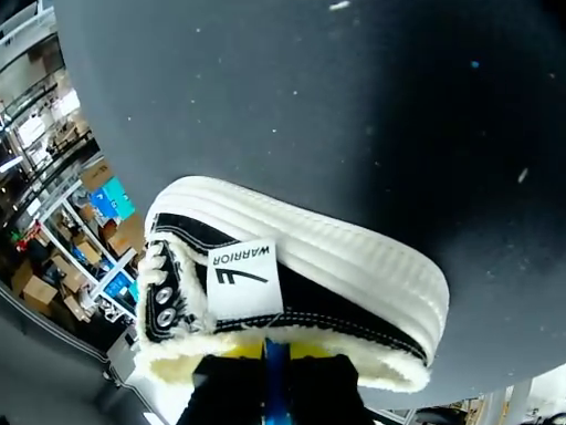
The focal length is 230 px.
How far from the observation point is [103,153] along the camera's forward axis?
1.166ft

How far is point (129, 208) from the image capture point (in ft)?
4.143

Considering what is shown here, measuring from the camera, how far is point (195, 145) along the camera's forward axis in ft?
0.478

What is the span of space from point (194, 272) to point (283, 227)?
0.185 feet

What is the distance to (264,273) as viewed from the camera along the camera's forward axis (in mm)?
102

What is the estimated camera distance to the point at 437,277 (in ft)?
0.272

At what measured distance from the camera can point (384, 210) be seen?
0.093m

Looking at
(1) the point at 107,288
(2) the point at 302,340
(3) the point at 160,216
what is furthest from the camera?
(1) the point at 107,288

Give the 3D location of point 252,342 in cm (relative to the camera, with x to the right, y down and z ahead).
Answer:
(-1.3, 5.5, 8.7)

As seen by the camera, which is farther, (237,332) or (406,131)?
(237,332)

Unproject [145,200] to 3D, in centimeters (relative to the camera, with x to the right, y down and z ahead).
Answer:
(-22.9, -2.6, 34.2)

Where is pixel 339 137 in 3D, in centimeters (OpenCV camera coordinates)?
(2.2, -2.9, 8.5)

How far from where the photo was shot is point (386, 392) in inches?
10.21

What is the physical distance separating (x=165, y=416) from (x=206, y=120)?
4059mm

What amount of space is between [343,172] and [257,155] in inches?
1.87

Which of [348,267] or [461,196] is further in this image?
[348,267]

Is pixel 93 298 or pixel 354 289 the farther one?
pixel 93 298

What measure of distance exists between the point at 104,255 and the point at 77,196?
936mm

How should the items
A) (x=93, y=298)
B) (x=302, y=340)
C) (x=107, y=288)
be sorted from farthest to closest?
1. (x=107, y=288)
2. (x=93, y=298)
3. (x=302, y=340)

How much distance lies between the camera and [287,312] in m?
0.091

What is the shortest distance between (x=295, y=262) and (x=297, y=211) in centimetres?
2.9

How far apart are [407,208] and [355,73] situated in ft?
0.180

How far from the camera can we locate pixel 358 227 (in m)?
0.103
